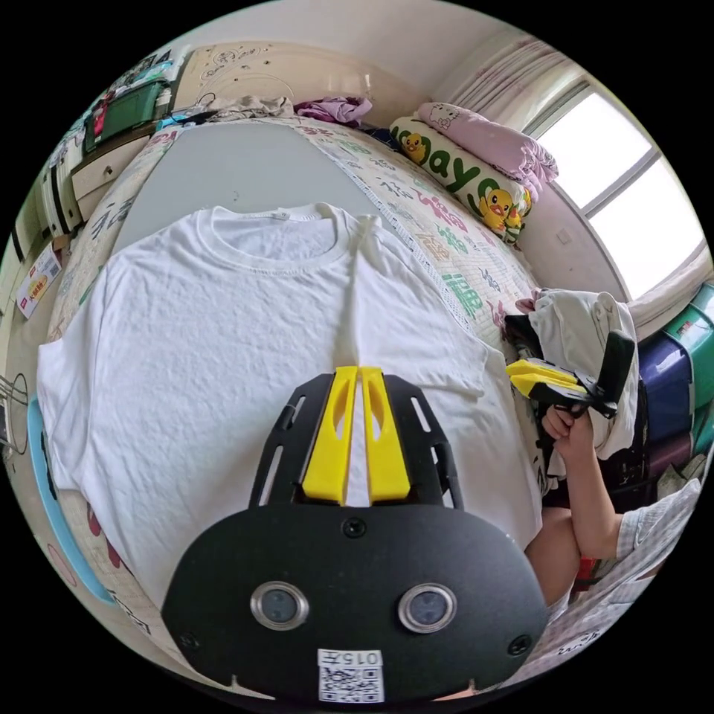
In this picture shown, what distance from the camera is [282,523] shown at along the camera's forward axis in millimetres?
46

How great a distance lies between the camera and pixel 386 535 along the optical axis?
0.143ft

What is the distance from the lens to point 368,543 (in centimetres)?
4.2

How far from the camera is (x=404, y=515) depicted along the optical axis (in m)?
0.048

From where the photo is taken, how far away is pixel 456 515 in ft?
0.153

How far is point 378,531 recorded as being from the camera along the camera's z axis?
4.5cm

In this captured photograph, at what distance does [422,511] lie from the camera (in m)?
0.049

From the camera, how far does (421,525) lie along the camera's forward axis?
0.149ft
